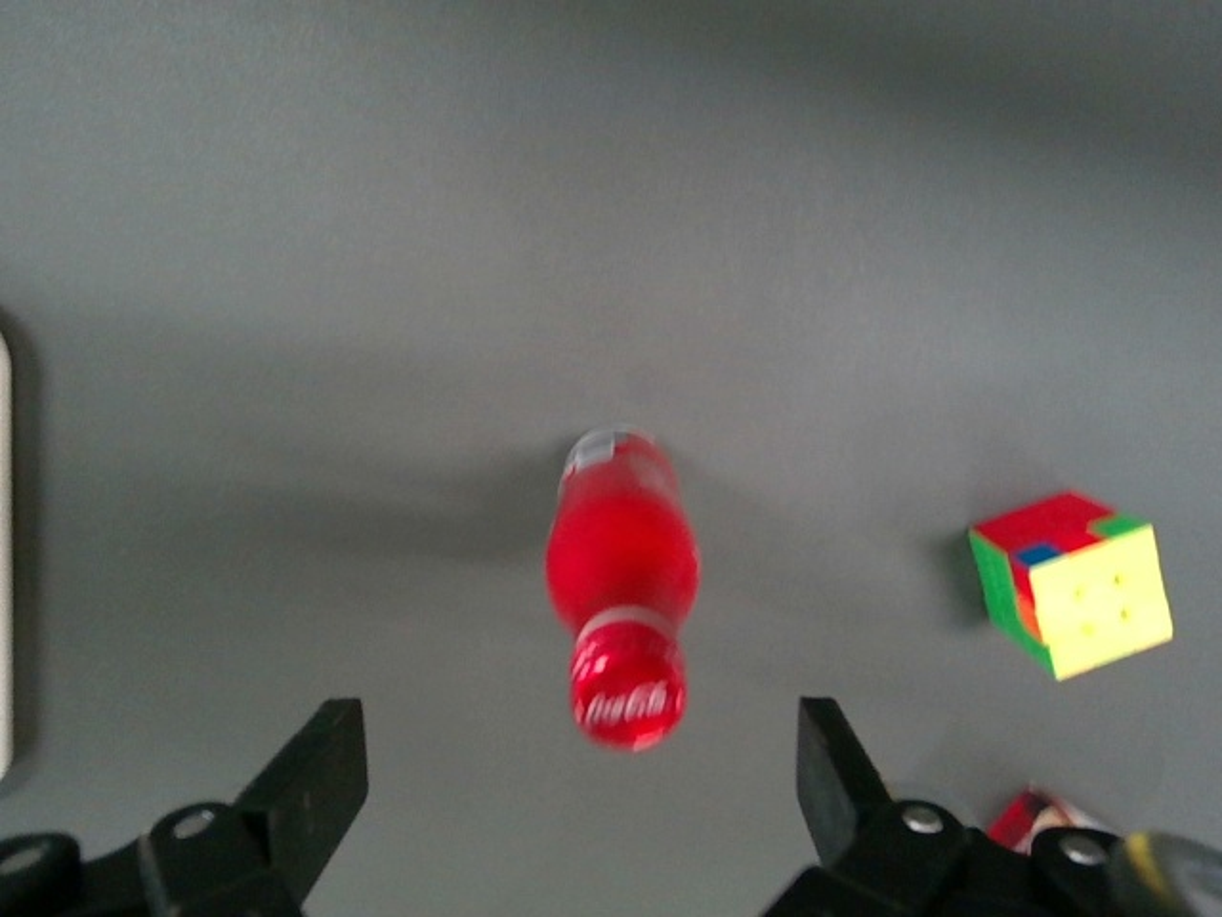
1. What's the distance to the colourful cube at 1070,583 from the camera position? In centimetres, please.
32.4 centimetres
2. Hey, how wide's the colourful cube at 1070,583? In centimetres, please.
8.4 centimetres
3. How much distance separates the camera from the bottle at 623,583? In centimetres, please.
20.8 centimetres
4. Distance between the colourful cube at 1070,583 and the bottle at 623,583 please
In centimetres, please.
23.1 centimetres
